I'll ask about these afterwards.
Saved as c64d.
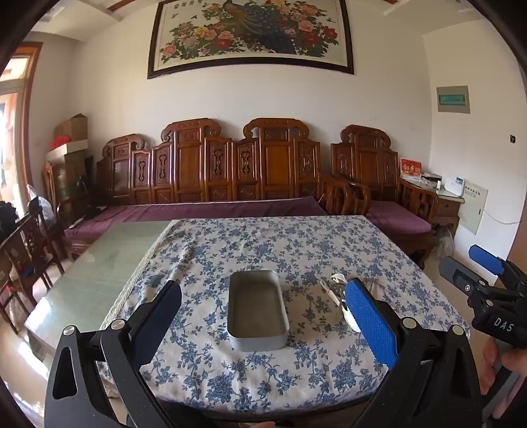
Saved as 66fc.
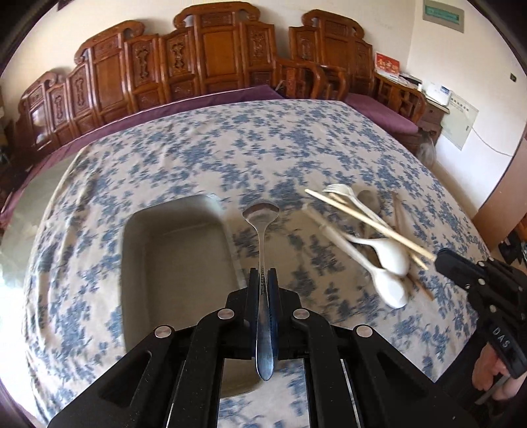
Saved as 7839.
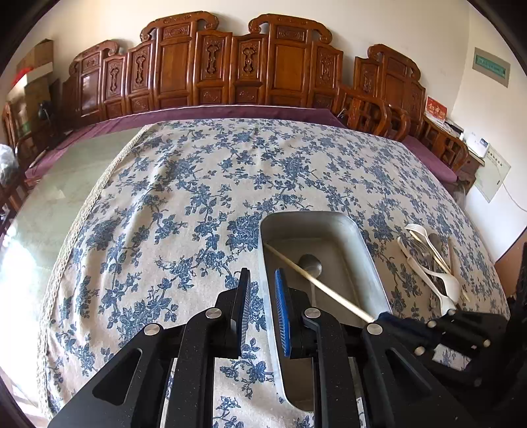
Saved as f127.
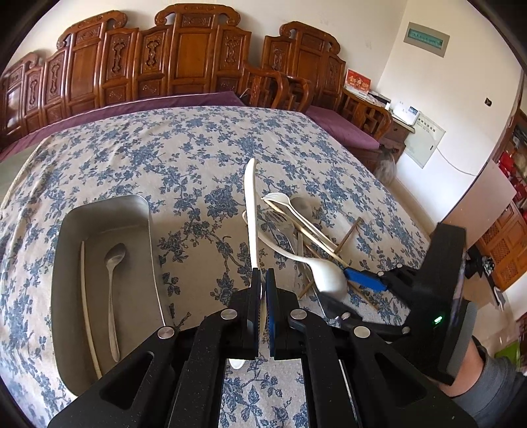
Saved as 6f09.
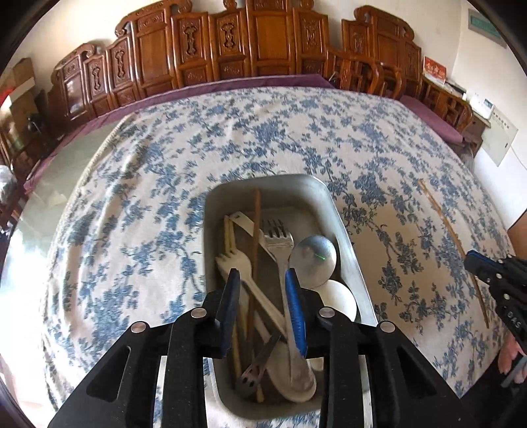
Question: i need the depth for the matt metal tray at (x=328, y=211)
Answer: Roughly 19.8 cm from the viewpoint.

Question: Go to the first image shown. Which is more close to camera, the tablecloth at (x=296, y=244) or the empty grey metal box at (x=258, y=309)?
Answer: The empty grey metal box is the nearer one.

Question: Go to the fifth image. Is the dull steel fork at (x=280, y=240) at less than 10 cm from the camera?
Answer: No

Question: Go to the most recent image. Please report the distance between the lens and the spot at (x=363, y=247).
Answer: Its depth is about 21.5 cm.

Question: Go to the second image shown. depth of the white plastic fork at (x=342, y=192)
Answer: 29.2 cm, roughly.

